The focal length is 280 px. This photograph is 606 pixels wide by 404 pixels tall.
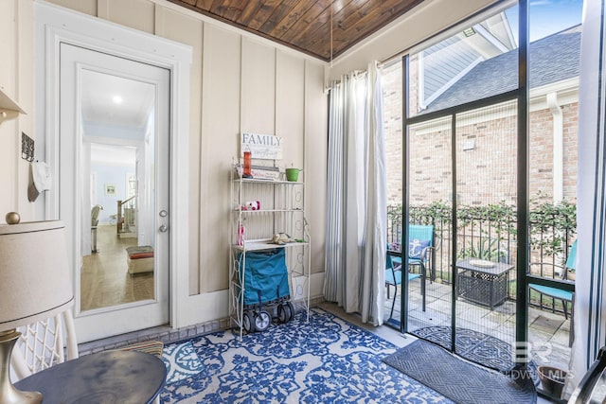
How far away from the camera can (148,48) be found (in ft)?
7.72

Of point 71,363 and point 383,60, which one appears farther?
point 383,60

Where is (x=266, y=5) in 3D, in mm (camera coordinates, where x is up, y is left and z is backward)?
(1716, 318, -2459)

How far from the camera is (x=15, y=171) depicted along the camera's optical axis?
60.2 inches

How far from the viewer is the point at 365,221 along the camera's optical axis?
287 centimetres

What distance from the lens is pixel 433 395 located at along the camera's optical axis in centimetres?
181

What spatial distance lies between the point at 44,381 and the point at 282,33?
312 centimetres

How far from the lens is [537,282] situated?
6.16 feet

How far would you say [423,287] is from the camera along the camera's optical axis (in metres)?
2.63

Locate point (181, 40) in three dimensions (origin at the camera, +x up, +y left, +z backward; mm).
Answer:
(1437, 1080, -2506)

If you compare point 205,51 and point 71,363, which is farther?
point 205,51

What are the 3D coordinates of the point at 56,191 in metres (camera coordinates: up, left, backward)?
(0.08, 1.80, -2.06)

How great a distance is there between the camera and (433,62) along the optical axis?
251 centimetres

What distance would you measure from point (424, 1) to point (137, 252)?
10.7 ft

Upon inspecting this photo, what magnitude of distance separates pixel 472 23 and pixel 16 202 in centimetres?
323

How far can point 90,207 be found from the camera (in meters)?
2.25

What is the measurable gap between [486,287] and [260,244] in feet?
6.30

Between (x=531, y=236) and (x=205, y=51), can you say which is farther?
(x=205, y=51)

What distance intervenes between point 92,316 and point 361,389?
2.11 meters

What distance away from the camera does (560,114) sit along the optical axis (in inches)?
71.2

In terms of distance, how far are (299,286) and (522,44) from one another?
286cm

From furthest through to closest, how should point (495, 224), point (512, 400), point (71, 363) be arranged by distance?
point (495, 224), point (512, 400), point (71, 363)

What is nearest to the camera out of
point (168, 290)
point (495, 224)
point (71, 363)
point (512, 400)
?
point (71, 363)
